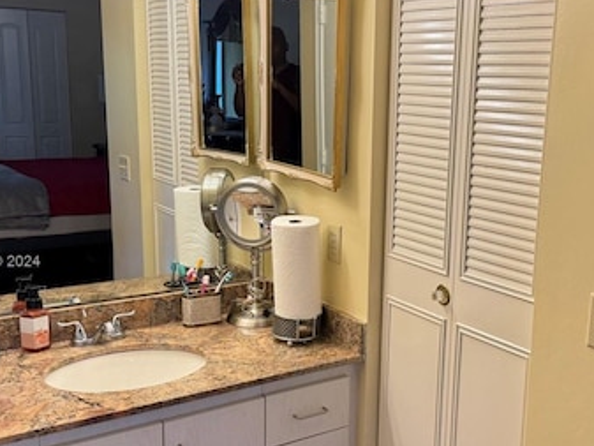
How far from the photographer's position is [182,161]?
8.38ft

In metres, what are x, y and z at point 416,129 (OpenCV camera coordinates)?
(0.32, -0.25, 2.09)

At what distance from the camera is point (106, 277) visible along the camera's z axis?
2.44 meters

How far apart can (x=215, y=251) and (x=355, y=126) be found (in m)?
0.68

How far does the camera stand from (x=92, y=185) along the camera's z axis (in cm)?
240

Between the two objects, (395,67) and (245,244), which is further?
(245,244)

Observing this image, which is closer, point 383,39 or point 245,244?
point 383,39

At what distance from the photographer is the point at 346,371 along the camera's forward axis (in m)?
2.30

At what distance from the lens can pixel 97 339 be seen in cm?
236

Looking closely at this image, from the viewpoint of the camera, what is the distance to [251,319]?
247 cm

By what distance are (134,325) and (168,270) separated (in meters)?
0.20

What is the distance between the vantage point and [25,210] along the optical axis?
7.54 ft

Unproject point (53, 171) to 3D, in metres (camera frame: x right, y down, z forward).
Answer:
(-0.69, -0.14, 2.33)

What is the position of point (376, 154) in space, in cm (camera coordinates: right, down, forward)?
(22, -19, 219)

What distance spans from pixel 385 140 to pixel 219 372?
0.79 metres

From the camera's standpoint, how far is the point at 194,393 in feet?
6.53

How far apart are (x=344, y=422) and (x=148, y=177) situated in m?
0.97

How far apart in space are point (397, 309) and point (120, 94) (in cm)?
103

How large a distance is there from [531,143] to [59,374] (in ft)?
4.55

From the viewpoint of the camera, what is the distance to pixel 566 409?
1559 mm
